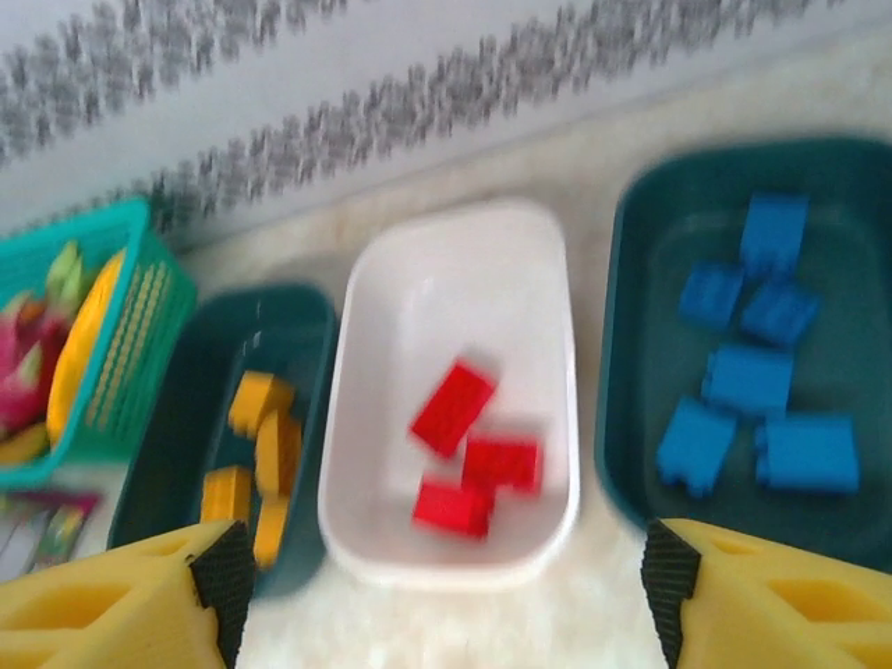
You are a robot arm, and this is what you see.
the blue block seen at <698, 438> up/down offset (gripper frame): Down by 107 mm
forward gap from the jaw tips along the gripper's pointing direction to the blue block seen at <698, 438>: 179 mm
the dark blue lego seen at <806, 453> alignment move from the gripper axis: Right by 184 mm; down by 101 mm
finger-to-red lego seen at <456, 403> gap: 286 mm
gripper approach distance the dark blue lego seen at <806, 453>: 156 mm
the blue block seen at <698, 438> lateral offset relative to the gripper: Right by 140 mm
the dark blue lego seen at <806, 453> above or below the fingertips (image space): Above
